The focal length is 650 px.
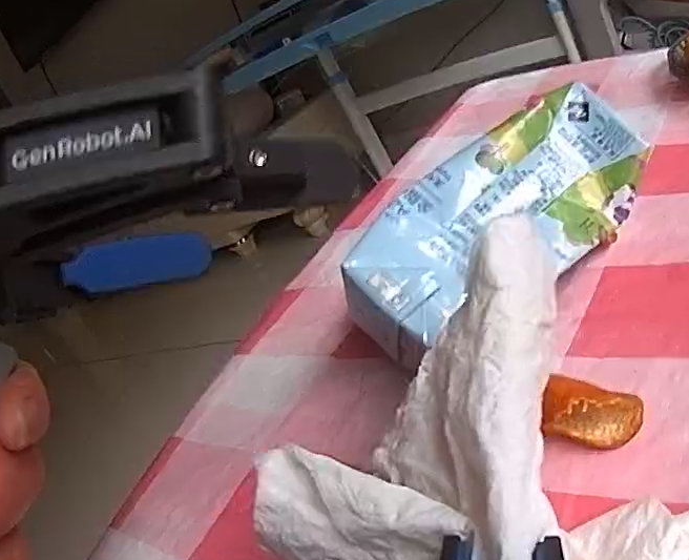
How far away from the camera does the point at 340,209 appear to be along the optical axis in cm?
175.1

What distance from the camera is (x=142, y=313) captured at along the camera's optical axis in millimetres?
2059

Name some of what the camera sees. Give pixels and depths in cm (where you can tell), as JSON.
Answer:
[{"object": "orange peel", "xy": [593, 414], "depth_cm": 16.6}, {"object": "white tissue", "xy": [504, 422]}]

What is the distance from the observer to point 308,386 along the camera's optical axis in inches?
10.66

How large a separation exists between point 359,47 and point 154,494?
1536 millimetres

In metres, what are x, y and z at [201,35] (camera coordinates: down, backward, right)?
(-0.778, -1.924, -0.482)

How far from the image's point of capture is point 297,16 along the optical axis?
1.176 meters

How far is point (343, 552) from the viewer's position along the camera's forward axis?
0.438ft

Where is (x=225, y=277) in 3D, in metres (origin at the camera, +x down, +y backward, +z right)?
(-0.013, -1.836, -0.342)

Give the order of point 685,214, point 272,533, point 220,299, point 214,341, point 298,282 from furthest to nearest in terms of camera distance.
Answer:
point 220,299, point 214,341, point 298,282, point 685,214, point 272,533

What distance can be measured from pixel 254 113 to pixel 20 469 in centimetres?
154.5

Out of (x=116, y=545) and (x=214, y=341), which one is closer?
(x=116, y=545)

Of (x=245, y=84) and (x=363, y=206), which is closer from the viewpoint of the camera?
(x=363, y=206)

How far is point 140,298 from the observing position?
219.4 cm

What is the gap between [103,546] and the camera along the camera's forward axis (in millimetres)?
252

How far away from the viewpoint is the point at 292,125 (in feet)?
5.200

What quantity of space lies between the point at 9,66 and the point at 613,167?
2.963 m

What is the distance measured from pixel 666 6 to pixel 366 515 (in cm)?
118.1
